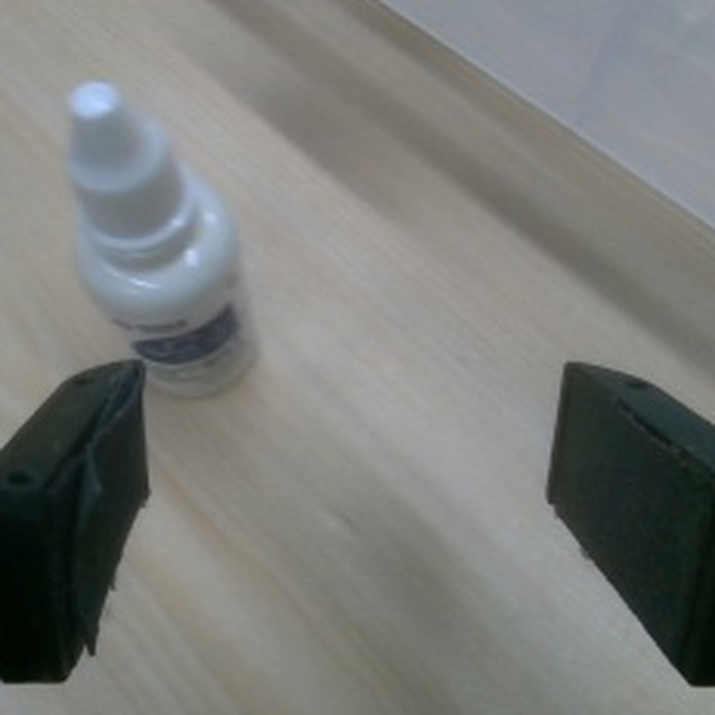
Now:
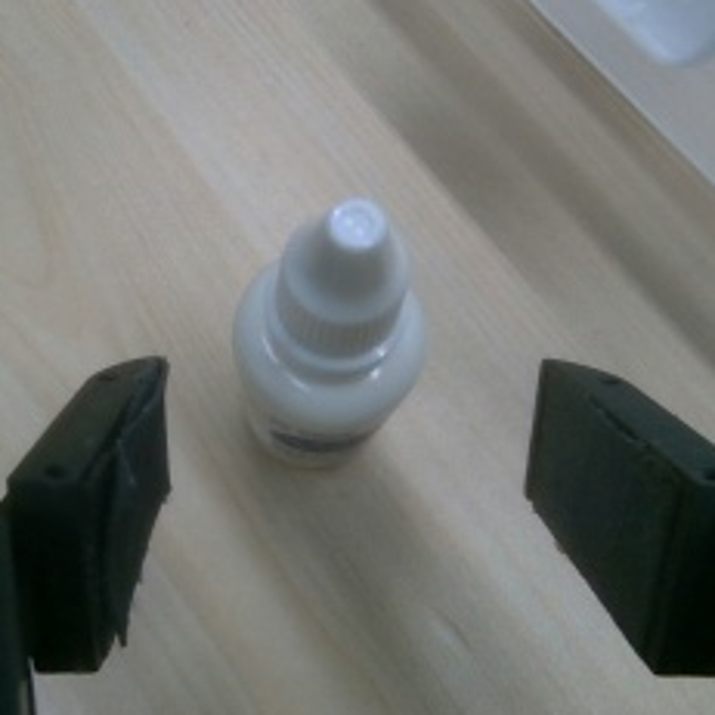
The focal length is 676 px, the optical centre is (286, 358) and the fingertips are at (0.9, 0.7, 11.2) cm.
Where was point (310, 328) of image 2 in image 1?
[106, 210]
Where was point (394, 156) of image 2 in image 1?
[251, 129]
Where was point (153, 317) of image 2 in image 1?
[50, 294]
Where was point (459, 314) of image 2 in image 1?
[319, 247]
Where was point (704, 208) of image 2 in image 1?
[530, 125]
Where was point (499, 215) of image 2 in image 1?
[348, 161]
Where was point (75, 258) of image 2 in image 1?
out of view
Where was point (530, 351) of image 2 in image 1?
[391, 271]
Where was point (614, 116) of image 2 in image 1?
[440, 63]
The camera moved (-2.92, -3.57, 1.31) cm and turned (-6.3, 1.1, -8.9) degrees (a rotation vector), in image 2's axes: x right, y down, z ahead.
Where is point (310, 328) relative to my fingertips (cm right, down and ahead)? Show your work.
Match in image 1: (106, 210)
Lens distortion: small
With the camera's turn undone = (106, 210) rotated by (6.3, -1.1, 8.9) degrees = (118, 101)
Shift in y = 101 - 328 = -227 px
Pixels from centre = 101 - 358 = -257 px
Depth = (focal length * move down - pixels from centre * move ahead) / shift = (676 * (-3.57) - (-257) * 1.31) / (-227) = (-2413.32 - (-336.67)) / (-227) = -2076.65 / (-227) = 9.1 cm
Right of the camera = (x - centre x) * depth / focal length = (310 - 286) * 9.1 / 676 = 0.3 cm
Down from the camera = (y - centre y) * depth / focal length = (328 - 358) * 9.1 / 676 = -0.4 cm
Offset = (right, down, depth) - fingertips = (0.3, -0.4, 9.1) - (0.9, 0.7, 11.2) = (-0.6, -1.1, -2.1) cm
Would closing now pinch that exact spot? maybe
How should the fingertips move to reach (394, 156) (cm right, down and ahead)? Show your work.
Match in image 1: (251, 129)
Lens distortion: small
With the camera's turn undone = (251, 129) rotated by (6.3, -1.1, 8.9) degrees = (280, 39)
Shift in y = 39 - 156 = -117 px
Pixels from centre = 39 - 358 = -319 px
Depth = (focal length * move down - pixels from centre * move ahead) / shift = (676 * (-3.57) - (-319) * 1.31) / (-117) = (-2413.32 - (-417.89)) / (-117) = -1995.43 / (-117) = 17.1 cm
Right of the camera = (x - centre x) * depth / focal length = (394 - 286) * 17.1 / 676 = 2.7 cm
Down from the camera = (y - centre y) * depth / focal length = (156 - 358) * 17.1 / 676 = -5.1 cm
Offset = (right, down, depth) - fingertips = (2.7, -5.1, 17.1) - (0.9, 0.7, 11.2) = (1.8, -5.8, 5.9) cm
Would closing now pinch that exact spot? no
